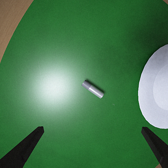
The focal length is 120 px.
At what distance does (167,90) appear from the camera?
0.252m

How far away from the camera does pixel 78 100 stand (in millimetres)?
274

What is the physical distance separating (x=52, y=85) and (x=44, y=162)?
0.844 ft

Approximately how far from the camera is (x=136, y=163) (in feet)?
0.994

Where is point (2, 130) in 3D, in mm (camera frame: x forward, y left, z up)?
(311, 258, -147)

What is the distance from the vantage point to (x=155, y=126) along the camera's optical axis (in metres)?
0.251

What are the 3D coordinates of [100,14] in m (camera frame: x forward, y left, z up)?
(0.236, -0.033, 0.152)

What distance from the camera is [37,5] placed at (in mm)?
239

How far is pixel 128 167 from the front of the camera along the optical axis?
0.307 meters

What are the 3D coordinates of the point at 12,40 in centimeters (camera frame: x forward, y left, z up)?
(25.8, 18.0, 10.7)

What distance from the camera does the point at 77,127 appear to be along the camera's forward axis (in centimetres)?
28.8

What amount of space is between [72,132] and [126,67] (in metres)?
0.202

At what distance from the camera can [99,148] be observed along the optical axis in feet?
0.972

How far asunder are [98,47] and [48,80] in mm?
133

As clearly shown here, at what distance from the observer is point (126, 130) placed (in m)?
0.282

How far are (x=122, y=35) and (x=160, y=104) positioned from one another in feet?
0.623
